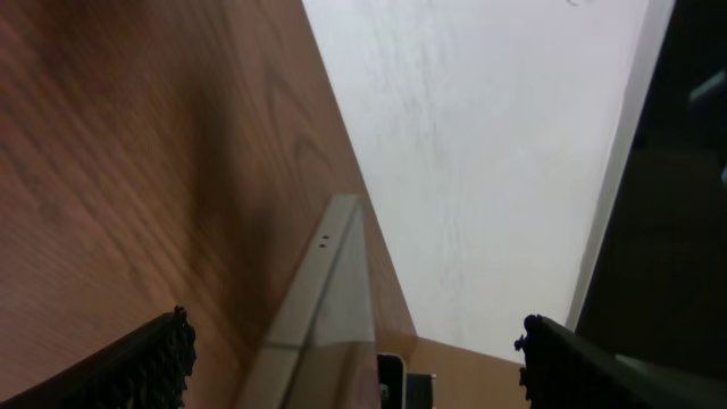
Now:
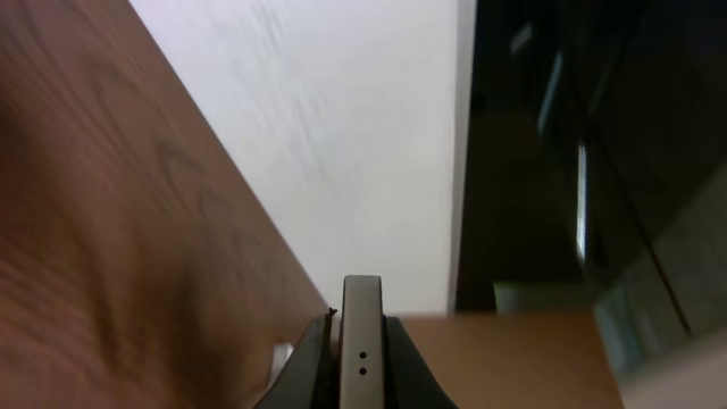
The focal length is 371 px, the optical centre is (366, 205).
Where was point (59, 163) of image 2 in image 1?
[159, 41]
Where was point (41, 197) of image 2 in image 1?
[131, 67]
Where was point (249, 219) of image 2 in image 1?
[346, 188]
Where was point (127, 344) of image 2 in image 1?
[181, 260]
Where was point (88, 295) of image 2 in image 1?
[153, 189]
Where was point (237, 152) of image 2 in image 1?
[349, 109]
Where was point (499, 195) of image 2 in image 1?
[650, 243]
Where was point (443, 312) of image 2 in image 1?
hidden
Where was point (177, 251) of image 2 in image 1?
[260, 186]
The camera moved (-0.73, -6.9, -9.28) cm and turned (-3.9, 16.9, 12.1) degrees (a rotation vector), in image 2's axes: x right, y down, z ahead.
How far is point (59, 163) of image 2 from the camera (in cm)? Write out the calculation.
Match in image 1: (159, 41)
Lens distortion: small
Without the rotation = (159, 41) rotated by (3.9, -16.9, -12.1) degrees = (-78, 35)
Shift in x = -78 - 59 = -137 px
Pixels from centre = -78 - 366 = -444 px
Depth = (focal length · move right - pixels from centre · move ahead) / shift = (371 · (-0.73) - (-444) · (-9.28)) / (-137) = (-270.83 - 4120.32) / (-137) = -4391.15 / (-137) = 32.1 cm
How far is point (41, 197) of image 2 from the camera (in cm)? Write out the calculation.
Match in image 1: (131, 67)
Lens distortion: small
Without the rotation = (131, 67) rotated by (3.9, -16.9, -12.1) degrees = (-115, 74)
Shift in x = -115 - 41 = -156 px
Pixels from centre = -115 - 366 = -481 px
Depth = (focal length · move right - pixels from centre · move ahead) / shift = (371 · (-0.73) - (-481) · (-9.28)) / (-156) = (-270.83 - 4463.68) / (-156) = -4734.51 / (-156) = 30.3 cm
